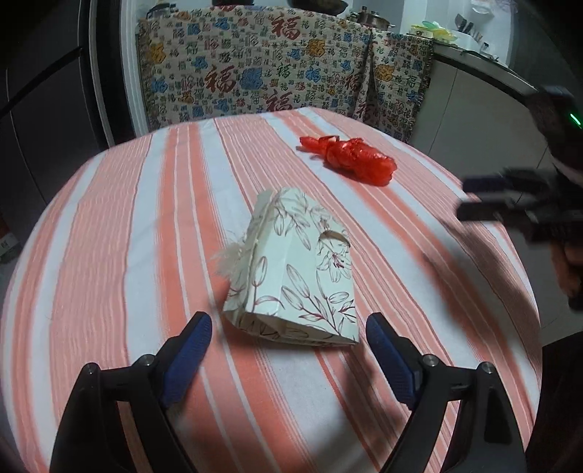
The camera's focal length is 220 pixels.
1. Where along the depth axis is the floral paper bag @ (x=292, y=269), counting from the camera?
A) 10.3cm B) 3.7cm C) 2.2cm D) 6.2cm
A)
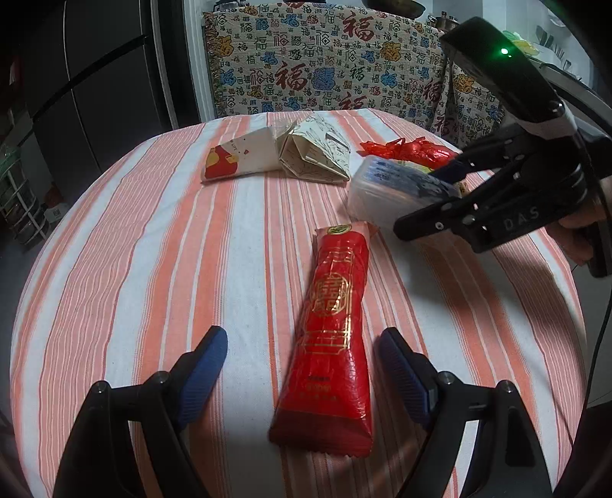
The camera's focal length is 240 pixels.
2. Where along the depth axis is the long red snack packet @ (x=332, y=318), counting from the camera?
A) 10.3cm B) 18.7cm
A)
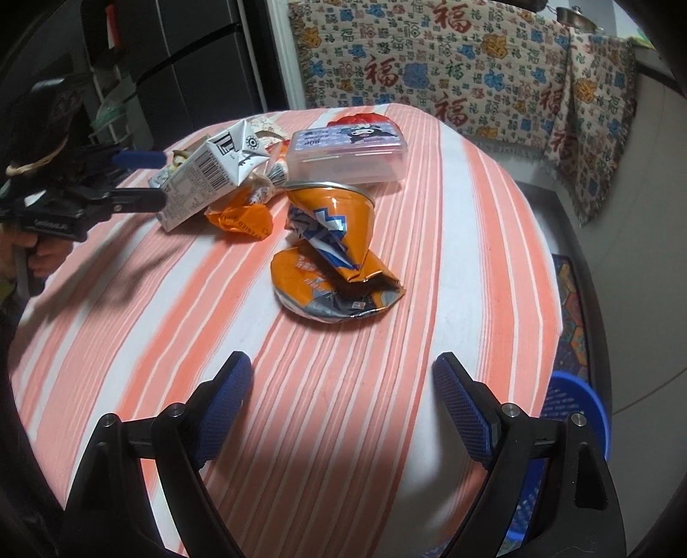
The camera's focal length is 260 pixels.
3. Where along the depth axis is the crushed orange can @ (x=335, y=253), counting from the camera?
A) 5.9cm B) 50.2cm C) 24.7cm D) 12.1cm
D)
